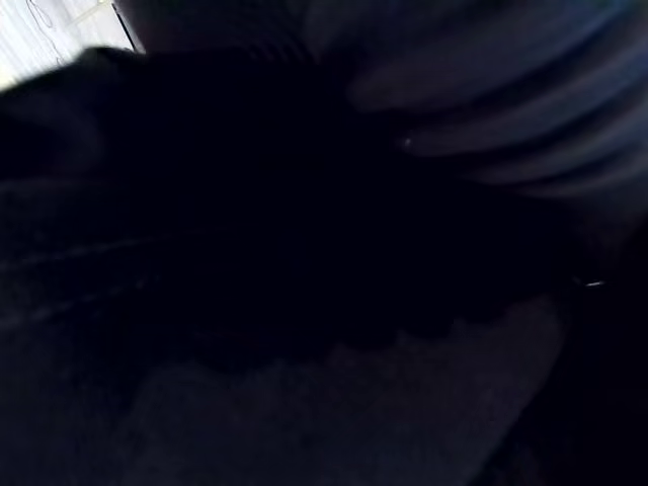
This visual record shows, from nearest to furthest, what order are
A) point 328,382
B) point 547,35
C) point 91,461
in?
point 91,461, point 328,382, point 547,35

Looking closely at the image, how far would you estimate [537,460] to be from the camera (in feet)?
0.168

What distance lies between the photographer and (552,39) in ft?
0.277

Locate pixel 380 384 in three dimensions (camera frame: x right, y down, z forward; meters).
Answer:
(0.010, 0.027, 0.062)

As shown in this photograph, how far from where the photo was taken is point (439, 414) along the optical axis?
6.2cm

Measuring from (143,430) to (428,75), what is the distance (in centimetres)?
10.5

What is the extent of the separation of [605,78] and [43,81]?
0.143 meters

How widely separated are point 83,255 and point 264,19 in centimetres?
6.3

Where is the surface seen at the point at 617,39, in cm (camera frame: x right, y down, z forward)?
(8.0, -6.0, 8.5)

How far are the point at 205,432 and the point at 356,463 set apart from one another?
21 mm

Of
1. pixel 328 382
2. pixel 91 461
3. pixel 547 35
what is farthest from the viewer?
pixel 547 35

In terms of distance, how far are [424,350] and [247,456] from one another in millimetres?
43

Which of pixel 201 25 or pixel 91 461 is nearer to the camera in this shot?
pixel 91 461

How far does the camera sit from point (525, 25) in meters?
0.083

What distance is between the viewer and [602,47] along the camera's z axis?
8.5 cm

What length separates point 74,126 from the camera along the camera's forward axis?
6.0cm

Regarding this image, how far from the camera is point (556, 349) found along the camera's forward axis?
70 millimetres

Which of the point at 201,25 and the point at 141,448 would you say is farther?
the point at 201,25

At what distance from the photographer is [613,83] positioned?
3.59 inches

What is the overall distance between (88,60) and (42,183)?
1.31 inches

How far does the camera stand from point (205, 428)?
3.9 centimetres

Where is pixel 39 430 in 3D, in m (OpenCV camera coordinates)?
(-0.033, 0.020, 0.034)

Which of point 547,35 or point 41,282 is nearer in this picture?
point 41,282
